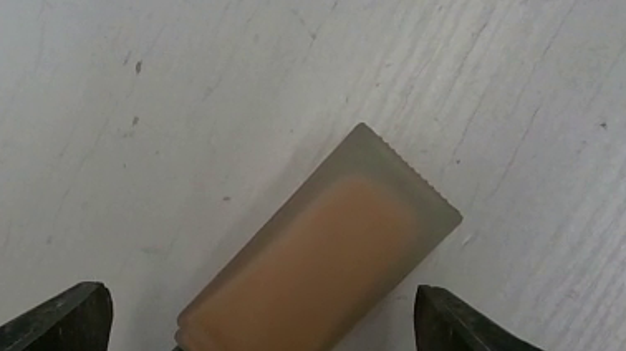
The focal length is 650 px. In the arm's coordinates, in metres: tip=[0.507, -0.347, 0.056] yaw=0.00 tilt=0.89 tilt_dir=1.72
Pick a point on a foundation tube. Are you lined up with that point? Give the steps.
Foundation tube: at (312, 269)
Where the gripper would land if lowered straight down: (258, 301)
Error right in the image ~ 0.012 m
Error up in the image ~ 0.007 m
Image right, in the arm's axes = (cos(yaw), sin(yaw)) = (cos(0.00), sin(0.00)) = (1.000, 0.000)
Image up, in the arm's axes = (-sin(yaw), cos(yaw)) = (0.000, 1.000)
Move = error right * image right + error up * image up = 0.012 * (1.000, 0.000) + 0.007 * (0.000, 1.000) = (0.012, 0.007) m
New position = tip + move = (0.507, -0.347) + (0.012, 0.007) = (0.519, -0.340) m
Distance to move = sqrt(0.012**2 + 0.007**2) = 0.014 m
Lined up (within 0.02 m)? 0.014 < 0.02, so yes
